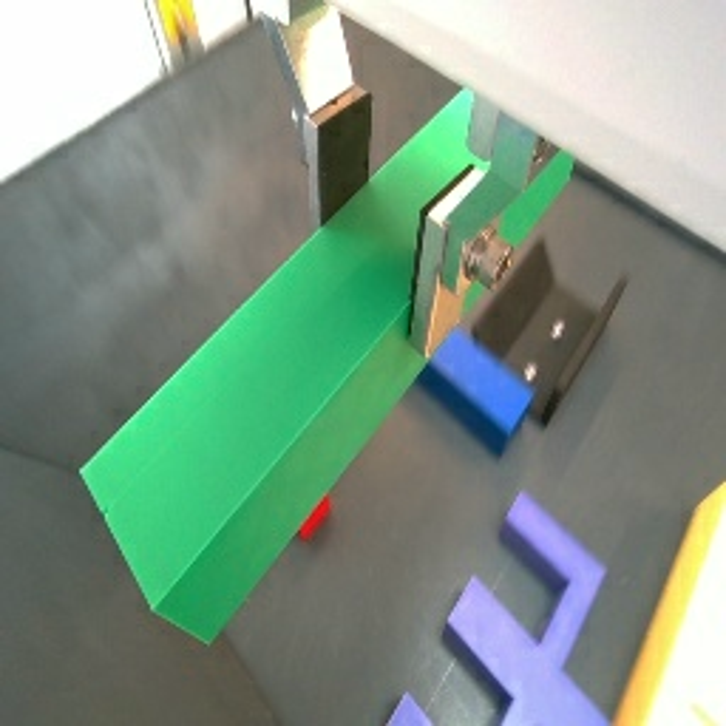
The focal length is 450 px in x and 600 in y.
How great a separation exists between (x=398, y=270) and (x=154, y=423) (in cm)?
8.6

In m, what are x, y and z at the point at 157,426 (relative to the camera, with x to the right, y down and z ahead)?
(-0.058, 0.013, 0.131)

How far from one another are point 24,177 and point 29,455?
0.531ft

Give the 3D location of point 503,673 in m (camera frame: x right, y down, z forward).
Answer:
(0.095, 0.147, 0.280)

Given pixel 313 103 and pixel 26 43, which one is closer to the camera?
pixel 313 103

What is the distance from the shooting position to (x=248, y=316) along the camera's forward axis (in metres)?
0.147

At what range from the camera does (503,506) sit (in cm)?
36.0

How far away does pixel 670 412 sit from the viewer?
1.281 ft

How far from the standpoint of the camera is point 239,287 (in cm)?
41.9

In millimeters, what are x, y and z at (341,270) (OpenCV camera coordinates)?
(-4, -25, 154)

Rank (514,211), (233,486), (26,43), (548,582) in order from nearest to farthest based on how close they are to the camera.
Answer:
(233,486) → (514,211) → (548,582) → (26,43)

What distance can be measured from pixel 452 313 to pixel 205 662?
25.4 centimetres

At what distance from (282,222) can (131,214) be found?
134 millimetres

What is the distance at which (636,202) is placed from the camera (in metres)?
0.511

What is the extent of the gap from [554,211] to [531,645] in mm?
370

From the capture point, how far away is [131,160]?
37.7cm

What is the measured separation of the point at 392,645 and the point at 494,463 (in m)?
0.140

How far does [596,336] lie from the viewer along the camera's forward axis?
0.375 metres

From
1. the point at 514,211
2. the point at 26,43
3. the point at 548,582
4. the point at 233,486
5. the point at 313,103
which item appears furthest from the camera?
the point at 26,43

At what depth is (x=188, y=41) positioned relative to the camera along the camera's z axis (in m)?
0.442

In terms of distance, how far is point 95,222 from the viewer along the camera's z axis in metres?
0.363

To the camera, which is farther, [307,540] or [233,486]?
[307,540]
